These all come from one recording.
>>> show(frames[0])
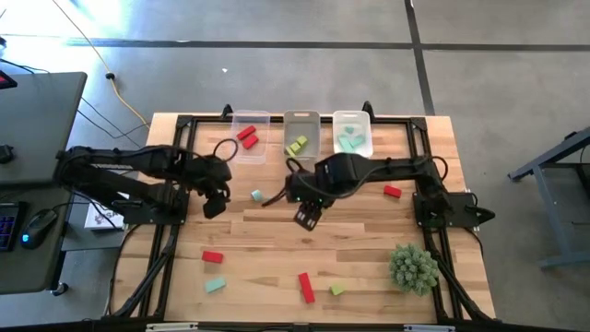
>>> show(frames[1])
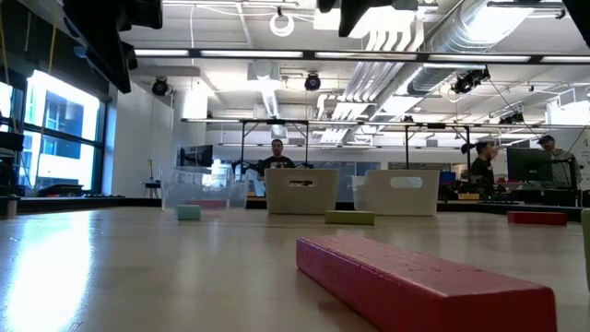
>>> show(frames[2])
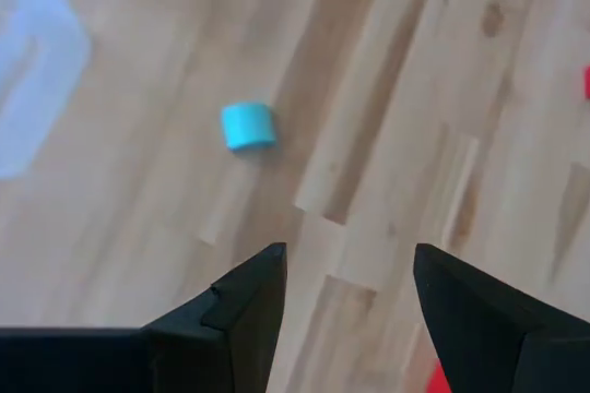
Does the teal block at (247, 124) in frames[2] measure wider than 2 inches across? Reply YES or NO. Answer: NO
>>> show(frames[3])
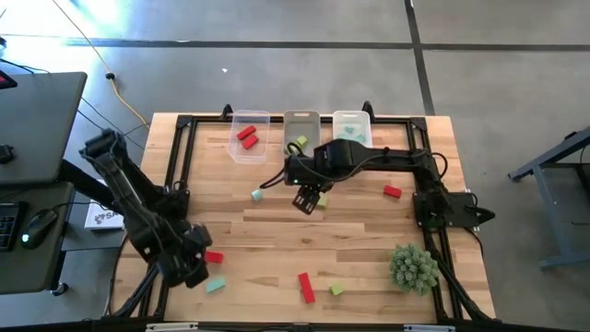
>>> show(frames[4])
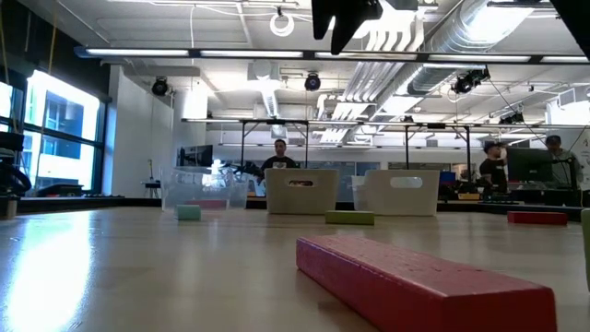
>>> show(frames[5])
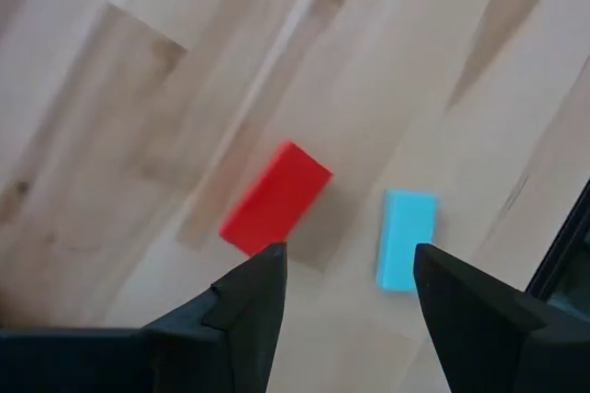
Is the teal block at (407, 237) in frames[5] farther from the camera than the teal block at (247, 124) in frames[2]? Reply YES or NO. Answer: NO
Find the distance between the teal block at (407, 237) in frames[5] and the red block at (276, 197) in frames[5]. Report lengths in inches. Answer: 3.5 inches
